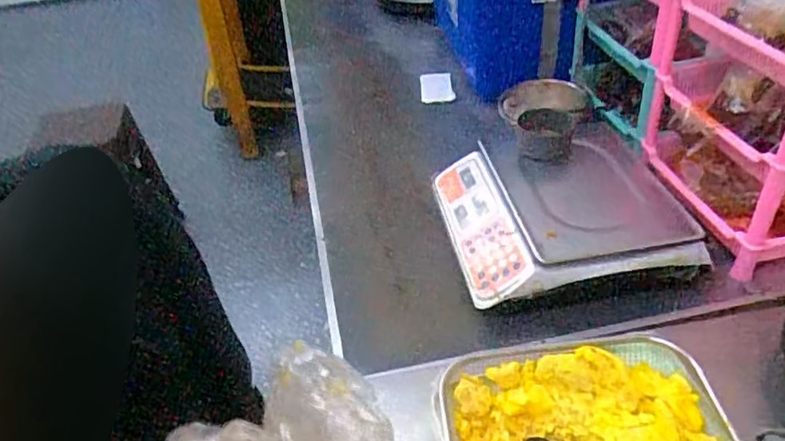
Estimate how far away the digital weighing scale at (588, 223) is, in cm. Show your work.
Edges: (461, 270), (698, 223)
Real span ≈ 38.9 cm
Span in pixels = √((698 - 461)² + (270 - 223)²) = 242 px
Focal length ≈ 600 px
Depth = focal length × real span / span in pixels = 600 × 38.9 / 242 = 96.4 cm
